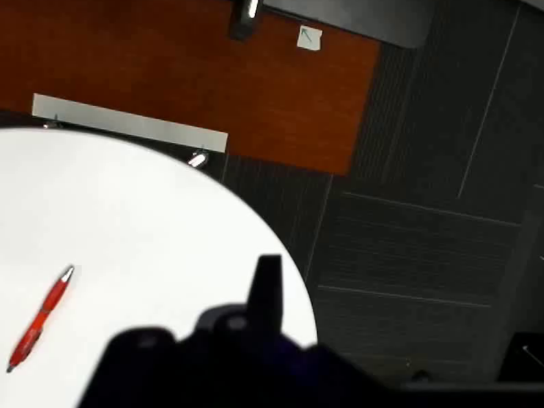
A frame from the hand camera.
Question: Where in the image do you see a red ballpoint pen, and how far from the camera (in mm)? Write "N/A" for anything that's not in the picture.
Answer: 40,319, 569 millimetres

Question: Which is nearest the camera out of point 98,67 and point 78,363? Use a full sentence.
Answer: Of point 78,363 and point 98,67, the one nearer the lens is point 78,363.

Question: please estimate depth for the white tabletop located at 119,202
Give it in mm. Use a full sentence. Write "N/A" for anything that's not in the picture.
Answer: The white tabletop located at 119,202 has a depth from the camera of 549 millimetres.

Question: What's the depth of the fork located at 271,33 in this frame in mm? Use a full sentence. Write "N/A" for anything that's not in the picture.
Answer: N/A

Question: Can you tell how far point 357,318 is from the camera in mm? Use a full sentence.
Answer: The camera is separated from point 357,318 by 1833 millimetres.

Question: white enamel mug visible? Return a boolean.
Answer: false

